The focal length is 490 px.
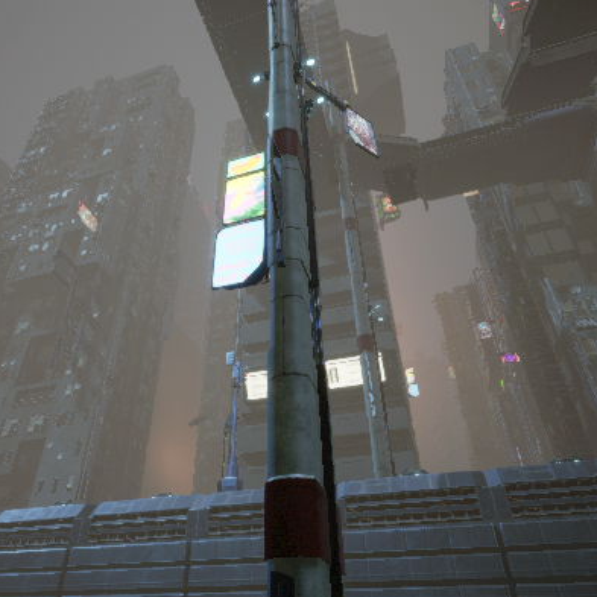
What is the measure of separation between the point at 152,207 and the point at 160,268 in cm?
833

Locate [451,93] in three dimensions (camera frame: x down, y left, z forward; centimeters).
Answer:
(-2161, -1590, 5290)

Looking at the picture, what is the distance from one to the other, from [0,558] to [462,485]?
21.0 meters

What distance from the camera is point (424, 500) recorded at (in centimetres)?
1913

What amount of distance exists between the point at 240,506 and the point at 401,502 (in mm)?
6742

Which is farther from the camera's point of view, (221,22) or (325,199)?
(325,199)

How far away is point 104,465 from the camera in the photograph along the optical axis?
45.5m

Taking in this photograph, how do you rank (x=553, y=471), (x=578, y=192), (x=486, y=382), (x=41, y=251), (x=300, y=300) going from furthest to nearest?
(x=486, y=382) → (x=41, y=251) → (x=578, y=192) → (x=553, y=471) → (x=300, y=300)

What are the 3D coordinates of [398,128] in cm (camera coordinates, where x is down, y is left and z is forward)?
(-2342, -1347, 6843)

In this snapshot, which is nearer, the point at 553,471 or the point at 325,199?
the point at 553,471

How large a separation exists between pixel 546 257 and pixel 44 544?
118 ft

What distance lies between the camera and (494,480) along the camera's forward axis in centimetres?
1926

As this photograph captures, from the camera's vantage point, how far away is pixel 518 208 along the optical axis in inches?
1559

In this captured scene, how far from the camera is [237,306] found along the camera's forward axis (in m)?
47.4

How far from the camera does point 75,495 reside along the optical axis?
3850cm

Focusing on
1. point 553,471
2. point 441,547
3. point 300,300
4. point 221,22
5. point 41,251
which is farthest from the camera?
point 41,251

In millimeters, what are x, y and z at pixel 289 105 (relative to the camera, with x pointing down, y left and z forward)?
(-5324, 306, 13482)

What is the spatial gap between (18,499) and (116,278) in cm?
2348

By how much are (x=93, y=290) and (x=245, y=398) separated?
75.7 ft

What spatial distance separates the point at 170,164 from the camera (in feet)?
240

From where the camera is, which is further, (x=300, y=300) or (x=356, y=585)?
(x=356, y=585)

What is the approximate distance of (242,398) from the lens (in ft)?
120

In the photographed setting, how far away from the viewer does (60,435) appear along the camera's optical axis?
139 ft
